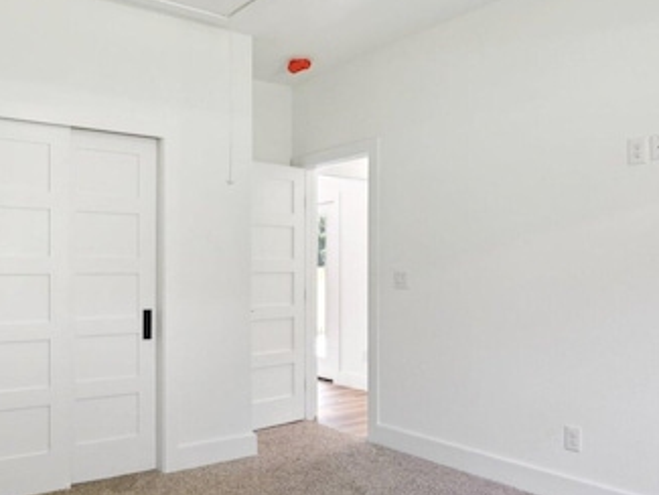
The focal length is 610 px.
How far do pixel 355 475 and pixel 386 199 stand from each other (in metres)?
1.88

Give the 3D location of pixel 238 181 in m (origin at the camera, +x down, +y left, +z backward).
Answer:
(-0.43, 0.62, -4.02)

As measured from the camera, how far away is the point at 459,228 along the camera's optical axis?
13.2 feet

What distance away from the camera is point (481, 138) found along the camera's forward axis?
3.93 metres

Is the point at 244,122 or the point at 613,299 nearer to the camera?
the point at 613,299

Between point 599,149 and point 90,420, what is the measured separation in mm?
3170

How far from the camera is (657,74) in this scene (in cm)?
322

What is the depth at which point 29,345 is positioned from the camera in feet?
10.3

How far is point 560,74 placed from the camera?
3587 mm

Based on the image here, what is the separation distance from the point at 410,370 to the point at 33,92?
116 inches

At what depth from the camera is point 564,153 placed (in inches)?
140

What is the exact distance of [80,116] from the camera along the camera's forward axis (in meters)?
3.34

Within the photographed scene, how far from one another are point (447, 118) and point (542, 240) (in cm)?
102

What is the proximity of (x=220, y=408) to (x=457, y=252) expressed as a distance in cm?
182

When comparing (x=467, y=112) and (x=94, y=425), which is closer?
(x=94, y=425)

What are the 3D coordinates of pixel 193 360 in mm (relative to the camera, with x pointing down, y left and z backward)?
(717, 872, -3744)

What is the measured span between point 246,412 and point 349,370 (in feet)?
8.54

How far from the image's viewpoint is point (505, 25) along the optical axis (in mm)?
3821

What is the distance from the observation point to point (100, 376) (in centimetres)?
343

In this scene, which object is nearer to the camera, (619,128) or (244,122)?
(619,128)

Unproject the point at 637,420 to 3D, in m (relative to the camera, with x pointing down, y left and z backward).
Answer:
(0.87, -1.49, -3.23)
